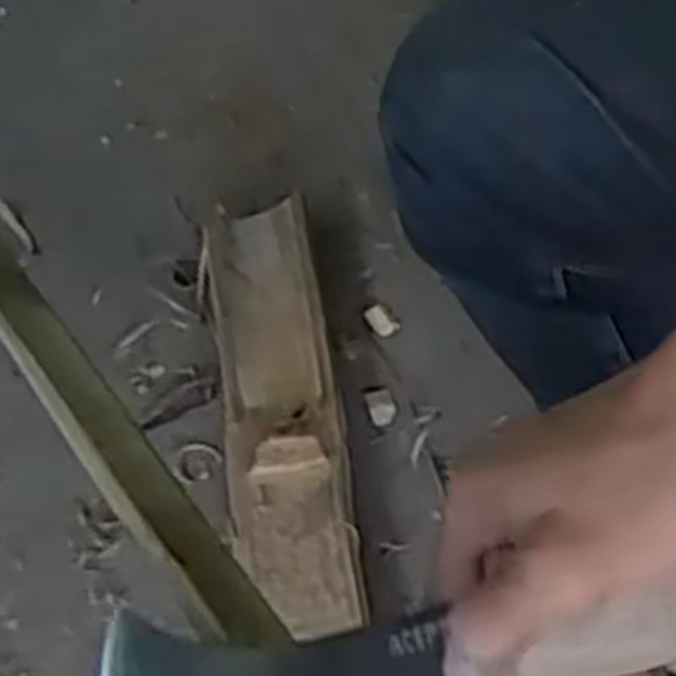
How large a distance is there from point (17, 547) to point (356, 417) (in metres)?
0.178

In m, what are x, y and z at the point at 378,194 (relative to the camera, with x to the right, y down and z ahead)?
(0.022, -0.079, 0.667)

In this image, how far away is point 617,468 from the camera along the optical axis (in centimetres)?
35.7

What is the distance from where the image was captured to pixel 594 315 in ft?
1.538

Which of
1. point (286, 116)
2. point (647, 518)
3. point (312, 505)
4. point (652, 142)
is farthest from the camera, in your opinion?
point (286, 116)

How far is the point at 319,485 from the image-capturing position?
1.951 ft

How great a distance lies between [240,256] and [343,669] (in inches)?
11.56

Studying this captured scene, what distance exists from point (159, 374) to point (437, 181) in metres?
0.231

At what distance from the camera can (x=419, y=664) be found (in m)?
0.394

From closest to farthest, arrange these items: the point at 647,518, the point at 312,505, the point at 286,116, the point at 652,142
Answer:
the point at 647,518
the point at 652,142
the point at 312,505
the point at 286,116

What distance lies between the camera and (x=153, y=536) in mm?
448

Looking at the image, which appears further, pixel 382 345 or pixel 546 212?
pixel 382 345

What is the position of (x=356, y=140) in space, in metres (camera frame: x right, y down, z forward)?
(0.010, -0.110, 0.680)

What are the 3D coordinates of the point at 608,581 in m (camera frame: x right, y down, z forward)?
(0.077, 0.069, 0.352)

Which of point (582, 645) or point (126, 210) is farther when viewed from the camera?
point (126, 210)

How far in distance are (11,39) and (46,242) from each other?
14.1 cm

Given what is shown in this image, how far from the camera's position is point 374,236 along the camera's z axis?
66.1 cm

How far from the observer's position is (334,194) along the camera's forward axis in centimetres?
67.8

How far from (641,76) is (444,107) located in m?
0.079

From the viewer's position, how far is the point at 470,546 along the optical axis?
15.63 inches

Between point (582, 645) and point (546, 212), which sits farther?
point (546, 212)

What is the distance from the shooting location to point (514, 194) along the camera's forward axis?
18.39 inches

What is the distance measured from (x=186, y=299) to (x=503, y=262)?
22.9cm
